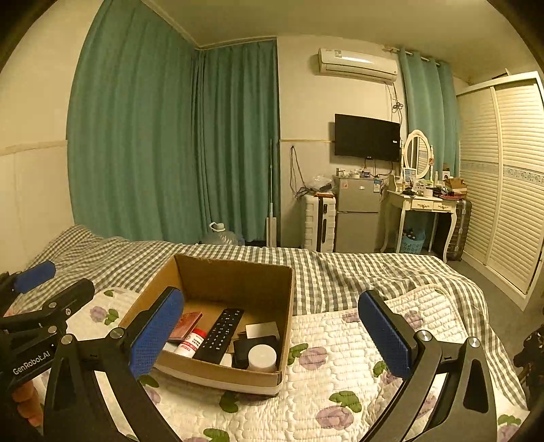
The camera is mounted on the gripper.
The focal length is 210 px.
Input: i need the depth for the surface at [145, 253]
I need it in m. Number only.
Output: 0.550
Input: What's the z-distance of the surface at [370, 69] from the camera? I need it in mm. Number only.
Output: 1517
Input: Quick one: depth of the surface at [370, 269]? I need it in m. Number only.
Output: 0.496
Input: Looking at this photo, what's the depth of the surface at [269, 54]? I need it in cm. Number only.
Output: 173.7
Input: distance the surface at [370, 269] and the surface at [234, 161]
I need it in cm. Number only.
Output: 195.7
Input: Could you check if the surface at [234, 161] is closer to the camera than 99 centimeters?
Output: no
